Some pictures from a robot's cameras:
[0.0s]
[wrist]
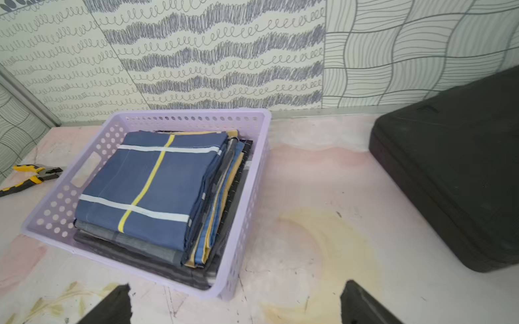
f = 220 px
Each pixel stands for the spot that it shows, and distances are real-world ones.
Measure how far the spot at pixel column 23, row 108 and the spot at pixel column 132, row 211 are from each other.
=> 59.5 cm.
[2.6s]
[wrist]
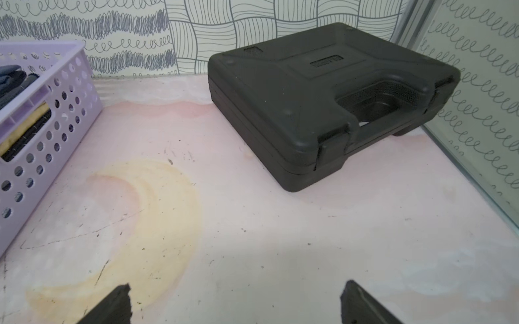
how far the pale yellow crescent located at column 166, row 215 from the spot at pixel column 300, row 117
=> 15.2 cm.
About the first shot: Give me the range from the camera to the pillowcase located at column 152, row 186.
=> 32.7 cm.
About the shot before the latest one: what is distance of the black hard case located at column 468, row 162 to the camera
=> 28.2 cm.
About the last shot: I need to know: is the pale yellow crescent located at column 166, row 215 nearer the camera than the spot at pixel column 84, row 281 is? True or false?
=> False.
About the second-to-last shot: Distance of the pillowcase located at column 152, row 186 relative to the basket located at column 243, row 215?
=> 16.7 cm.
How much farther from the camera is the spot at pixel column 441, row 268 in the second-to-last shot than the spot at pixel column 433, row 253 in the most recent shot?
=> 6.5 cm.
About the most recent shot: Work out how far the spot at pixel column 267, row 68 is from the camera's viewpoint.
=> 27.6 cm.
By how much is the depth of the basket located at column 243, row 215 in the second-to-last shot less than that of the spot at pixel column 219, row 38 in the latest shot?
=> 14.0 cm.
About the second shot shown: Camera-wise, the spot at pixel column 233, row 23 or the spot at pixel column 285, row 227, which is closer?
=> The spot at pixel column 285, row 227.
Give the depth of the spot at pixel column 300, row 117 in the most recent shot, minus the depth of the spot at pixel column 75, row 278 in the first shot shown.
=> -10.9 cm.
